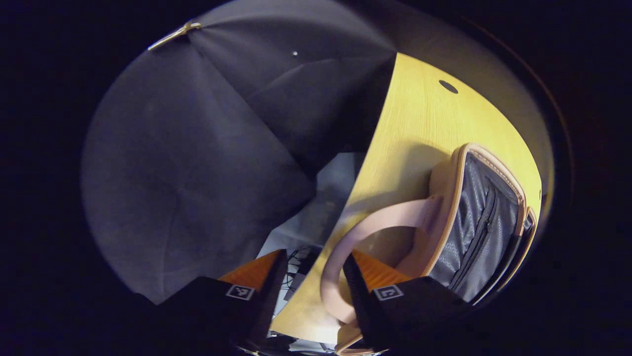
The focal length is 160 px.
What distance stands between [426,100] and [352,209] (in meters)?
0.259

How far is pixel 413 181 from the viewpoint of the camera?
168 mm

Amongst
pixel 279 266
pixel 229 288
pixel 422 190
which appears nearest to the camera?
pixel 229 288

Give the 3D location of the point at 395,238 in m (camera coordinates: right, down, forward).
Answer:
(0.092, 0.075, 0.152)

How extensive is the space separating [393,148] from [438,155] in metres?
0.078

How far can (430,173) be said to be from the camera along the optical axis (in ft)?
0.548

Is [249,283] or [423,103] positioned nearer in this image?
[249,283]

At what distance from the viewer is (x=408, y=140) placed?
17.9 cm

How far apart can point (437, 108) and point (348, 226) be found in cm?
27.6

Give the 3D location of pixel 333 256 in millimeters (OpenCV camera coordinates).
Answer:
(15, 73, 121)

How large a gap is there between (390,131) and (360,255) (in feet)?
0.558

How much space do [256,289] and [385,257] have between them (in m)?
0.142

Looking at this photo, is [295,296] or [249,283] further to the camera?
[295,296]

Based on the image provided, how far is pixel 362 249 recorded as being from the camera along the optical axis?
152mm

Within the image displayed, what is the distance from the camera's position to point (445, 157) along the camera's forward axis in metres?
0.171

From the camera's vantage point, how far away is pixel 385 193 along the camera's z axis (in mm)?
167

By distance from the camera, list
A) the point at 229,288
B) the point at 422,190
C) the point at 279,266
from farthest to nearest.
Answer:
the point at 422,190 → the point at 279,266 → the point at 229,288

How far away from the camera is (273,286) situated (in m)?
0.081

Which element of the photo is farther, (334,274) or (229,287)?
(334,274)

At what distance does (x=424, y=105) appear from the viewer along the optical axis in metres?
0.193

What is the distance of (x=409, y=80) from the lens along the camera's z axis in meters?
0.211

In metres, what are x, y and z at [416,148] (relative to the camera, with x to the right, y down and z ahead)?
(0.135, -0.049, 0.176)

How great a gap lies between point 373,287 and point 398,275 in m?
0.025
